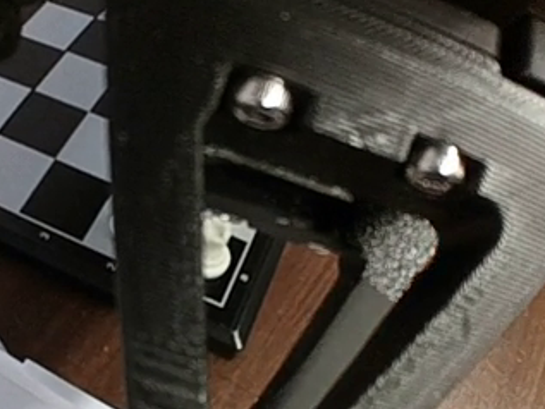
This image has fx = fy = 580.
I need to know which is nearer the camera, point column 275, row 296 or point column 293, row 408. Point column 293, row 408.
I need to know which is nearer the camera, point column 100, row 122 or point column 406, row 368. Point column 406, row 368.
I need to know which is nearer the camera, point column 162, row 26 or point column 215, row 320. Point column 162, row 26.
